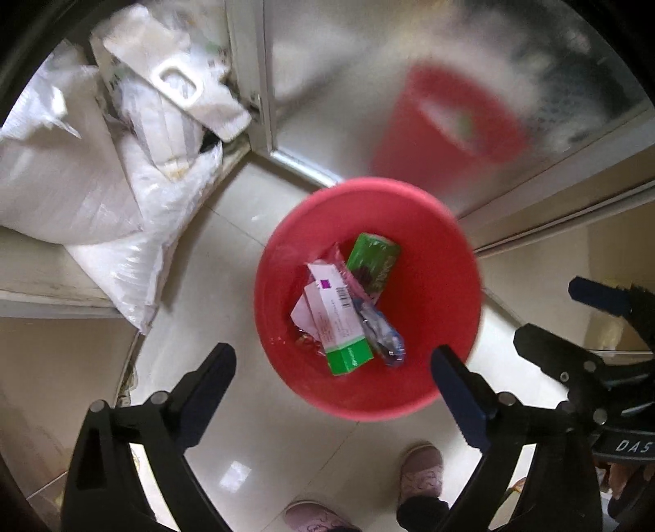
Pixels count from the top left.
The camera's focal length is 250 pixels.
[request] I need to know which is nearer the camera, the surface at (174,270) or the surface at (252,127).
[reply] the surface at (252,127)
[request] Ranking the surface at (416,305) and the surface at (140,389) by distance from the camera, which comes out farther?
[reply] the surface at (140,389)
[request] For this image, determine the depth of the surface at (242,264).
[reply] 0.408 m
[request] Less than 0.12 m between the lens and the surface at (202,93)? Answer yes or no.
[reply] no
